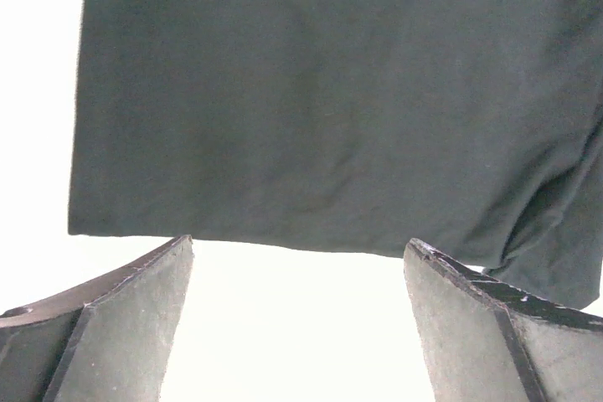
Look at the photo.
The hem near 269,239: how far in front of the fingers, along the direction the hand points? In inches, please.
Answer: 2.4 in
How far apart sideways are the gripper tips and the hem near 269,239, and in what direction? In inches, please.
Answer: 0.7 in to the left
